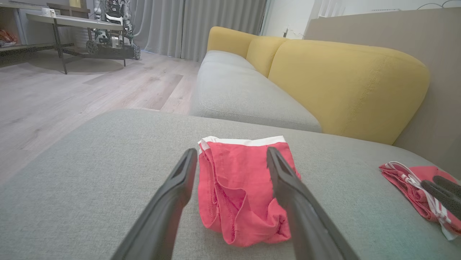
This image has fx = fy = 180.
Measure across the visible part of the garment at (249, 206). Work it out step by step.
Actual size ≈ 15.3 cm
Opposite edges: (249, 139), (249, 246)
Apparent size = 246 - 139 = 107 px
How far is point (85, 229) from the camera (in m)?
0.19
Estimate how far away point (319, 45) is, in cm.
99.2
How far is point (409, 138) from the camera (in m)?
0.72
